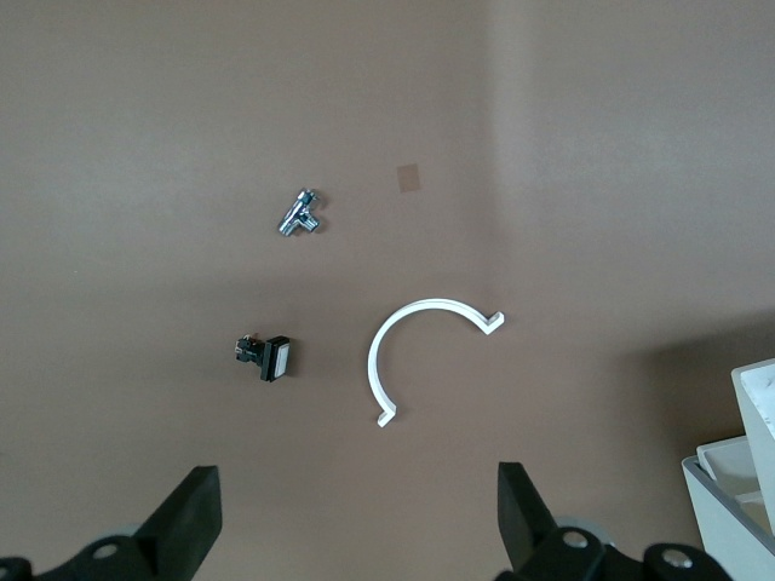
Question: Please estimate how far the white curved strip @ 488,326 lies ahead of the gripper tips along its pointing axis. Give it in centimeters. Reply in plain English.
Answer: The forward distance from the fingertips along the tool axis to the white curved strip @ 488,326 is 38.3 cm.

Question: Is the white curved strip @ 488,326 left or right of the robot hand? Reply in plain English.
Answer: From the hand's current position, the white curved strip @ 488,326 is to the right.

